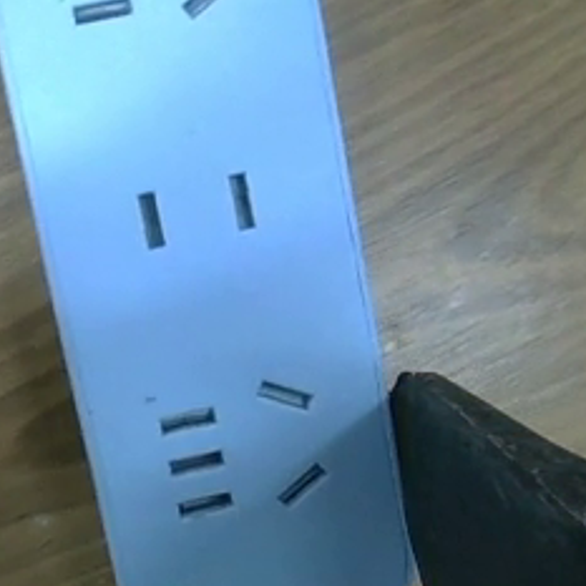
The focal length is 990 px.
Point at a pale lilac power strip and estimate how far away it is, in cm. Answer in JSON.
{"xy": [194, 222], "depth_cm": 13.1}
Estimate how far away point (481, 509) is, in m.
0.11
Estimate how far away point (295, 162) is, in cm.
13.1
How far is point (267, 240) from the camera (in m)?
0.13
